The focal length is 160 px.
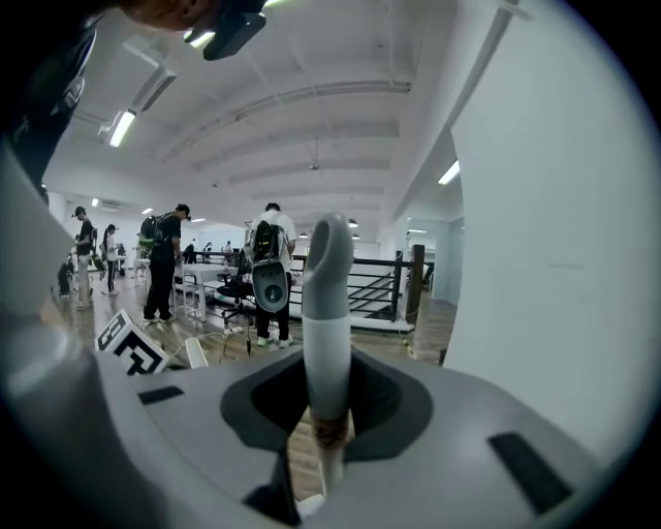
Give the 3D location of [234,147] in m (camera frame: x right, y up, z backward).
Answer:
(-2.318, 2.856, -2.814)

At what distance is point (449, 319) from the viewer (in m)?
2.487

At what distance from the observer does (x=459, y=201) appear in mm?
3293

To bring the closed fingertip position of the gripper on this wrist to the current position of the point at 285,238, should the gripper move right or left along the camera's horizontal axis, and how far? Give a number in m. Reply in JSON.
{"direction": "left", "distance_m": 0.441}

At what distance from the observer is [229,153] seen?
2.996 meters

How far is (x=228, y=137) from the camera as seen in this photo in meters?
2.478

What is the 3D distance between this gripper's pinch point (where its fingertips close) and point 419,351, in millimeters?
1984

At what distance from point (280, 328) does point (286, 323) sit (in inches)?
3.41

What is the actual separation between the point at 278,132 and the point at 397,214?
320.4 cm

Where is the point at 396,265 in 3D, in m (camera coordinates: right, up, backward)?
(0.899, 0.026, -2.101)

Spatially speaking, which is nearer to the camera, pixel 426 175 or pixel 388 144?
pixel 426 175

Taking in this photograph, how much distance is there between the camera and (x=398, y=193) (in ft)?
9.251

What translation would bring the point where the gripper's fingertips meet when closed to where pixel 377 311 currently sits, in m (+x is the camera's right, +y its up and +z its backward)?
(0.770, -0.700, -2.410)

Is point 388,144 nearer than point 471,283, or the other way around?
point 471,283

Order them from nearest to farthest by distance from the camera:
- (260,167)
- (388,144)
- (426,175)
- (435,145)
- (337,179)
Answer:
1. (435,145)
2. (426,175)
3. (388,144)
4. (260,167)
5. (337,179)

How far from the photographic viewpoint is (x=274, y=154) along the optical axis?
334.1 cm

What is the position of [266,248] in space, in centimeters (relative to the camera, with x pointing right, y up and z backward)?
(-57.9, 16.3, -131.7)

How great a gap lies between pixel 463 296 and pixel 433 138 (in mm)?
1442

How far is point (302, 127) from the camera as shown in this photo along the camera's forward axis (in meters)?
2.489

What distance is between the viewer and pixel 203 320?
1.858 m

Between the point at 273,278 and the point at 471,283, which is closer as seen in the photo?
the point at 471,283

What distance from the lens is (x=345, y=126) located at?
247.5 cm

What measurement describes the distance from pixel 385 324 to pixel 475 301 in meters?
1.551

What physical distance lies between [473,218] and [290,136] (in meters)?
3.651

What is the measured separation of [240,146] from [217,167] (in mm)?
1307

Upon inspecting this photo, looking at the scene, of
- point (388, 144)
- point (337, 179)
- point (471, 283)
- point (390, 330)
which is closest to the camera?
point (471, 283)

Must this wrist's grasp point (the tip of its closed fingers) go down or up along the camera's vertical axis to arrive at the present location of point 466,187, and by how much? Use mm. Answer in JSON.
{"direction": "up", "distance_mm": 605}
